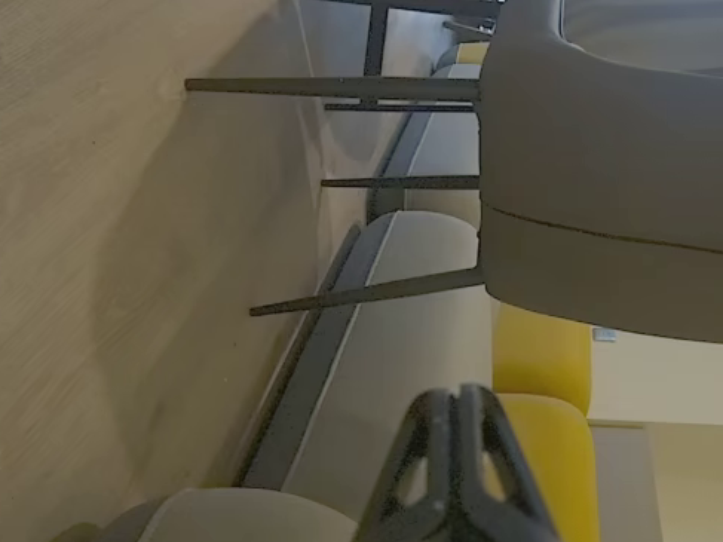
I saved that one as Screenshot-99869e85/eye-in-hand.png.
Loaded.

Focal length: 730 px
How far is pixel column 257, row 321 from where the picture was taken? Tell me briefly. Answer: About 1.312 m.
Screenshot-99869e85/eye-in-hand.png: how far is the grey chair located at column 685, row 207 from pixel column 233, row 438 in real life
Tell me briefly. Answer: About 0.794 m, straight-line.
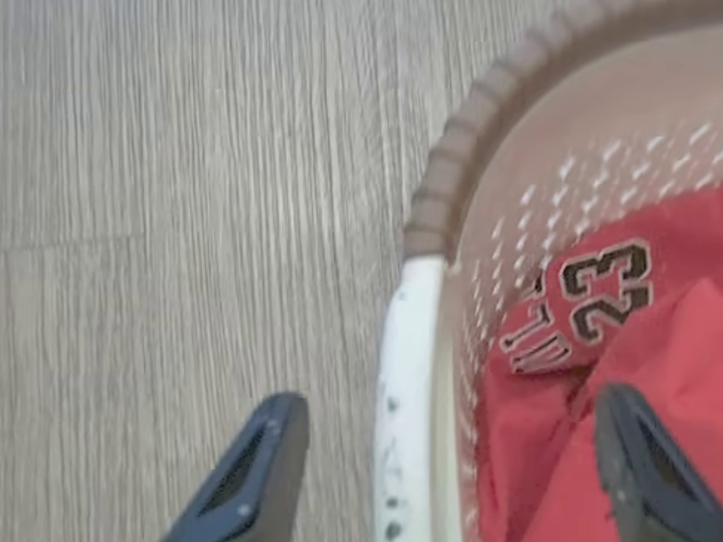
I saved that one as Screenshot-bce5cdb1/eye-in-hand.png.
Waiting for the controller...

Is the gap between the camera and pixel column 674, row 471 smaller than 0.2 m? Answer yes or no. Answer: Yes
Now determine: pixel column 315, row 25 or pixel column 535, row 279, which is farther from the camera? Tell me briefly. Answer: Pixel column 315, row 25 is farther.
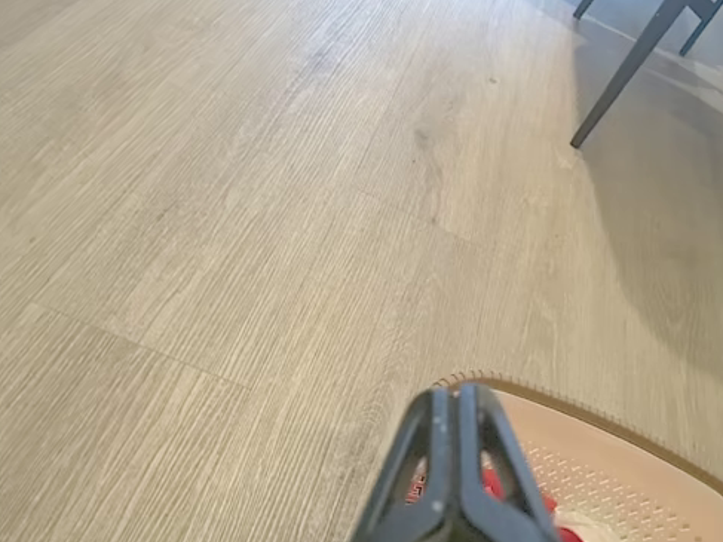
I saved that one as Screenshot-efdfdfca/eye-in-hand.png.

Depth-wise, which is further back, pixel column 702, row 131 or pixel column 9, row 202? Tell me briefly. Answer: It's pixel column 702, row 131.
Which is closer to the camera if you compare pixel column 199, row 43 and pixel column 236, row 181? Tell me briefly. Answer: Pixel column 236, row 181 sits closer.
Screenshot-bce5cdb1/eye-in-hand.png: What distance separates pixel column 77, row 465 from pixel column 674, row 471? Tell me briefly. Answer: Approximately 0.276 m.
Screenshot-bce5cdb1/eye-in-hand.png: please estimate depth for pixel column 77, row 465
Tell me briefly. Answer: About 0.307 m from the camera.
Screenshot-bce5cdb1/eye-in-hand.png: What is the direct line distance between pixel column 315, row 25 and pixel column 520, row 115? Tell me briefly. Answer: Close to 0.210 m.
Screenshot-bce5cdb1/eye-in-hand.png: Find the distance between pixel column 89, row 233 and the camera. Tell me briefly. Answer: 0.338 m, roughly.
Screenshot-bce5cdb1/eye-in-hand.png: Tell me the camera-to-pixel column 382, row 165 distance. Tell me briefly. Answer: Its depth is about 0.332 m.
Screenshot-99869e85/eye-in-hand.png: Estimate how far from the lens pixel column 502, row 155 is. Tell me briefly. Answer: 1.048 m.
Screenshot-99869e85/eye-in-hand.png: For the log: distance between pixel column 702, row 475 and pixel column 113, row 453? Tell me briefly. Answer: ~2.513 m
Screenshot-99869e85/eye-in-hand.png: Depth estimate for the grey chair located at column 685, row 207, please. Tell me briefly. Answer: It's roughly 0.928 m from the lens.
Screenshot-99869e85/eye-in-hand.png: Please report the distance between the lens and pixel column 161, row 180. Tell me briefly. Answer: Approximately 1.014 m.
